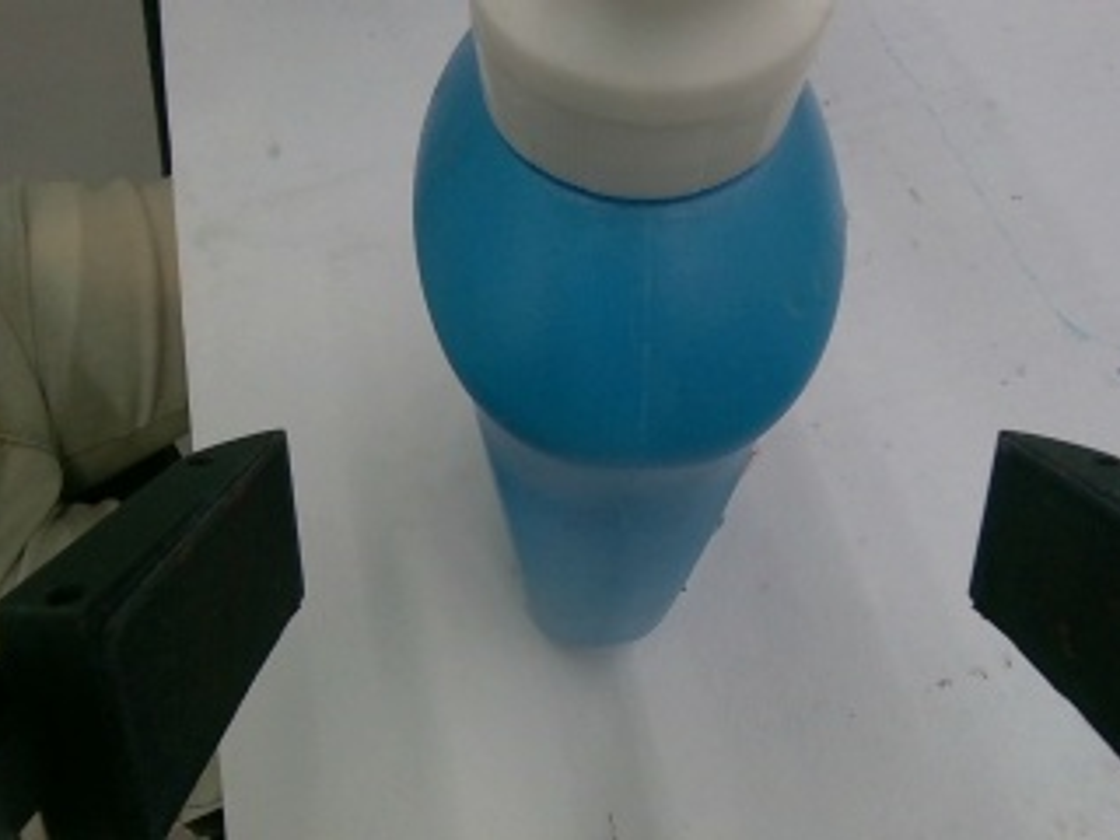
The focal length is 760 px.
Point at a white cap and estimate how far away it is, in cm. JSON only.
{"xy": [642, 89], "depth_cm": 5.6}
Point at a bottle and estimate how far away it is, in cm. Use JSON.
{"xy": [631, 222], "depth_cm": 6.9}
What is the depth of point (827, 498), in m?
0.246
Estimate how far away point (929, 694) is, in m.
0.221
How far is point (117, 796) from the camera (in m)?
0.061
